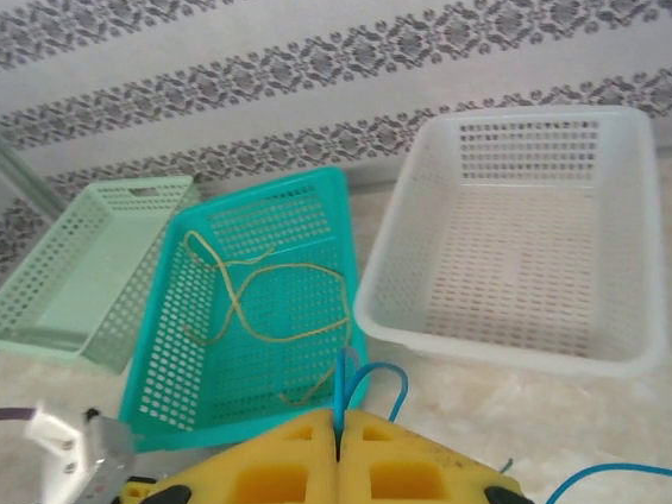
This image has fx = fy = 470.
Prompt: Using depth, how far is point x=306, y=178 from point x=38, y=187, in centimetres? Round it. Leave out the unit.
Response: 60

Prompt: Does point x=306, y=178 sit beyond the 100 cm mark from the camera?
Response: No.

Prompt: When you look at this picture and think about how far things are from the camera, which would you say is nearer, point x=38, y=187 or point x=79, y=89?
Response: point x=79, y=89

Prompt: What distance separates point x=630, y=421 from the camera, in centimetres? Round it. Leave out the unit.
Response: 42

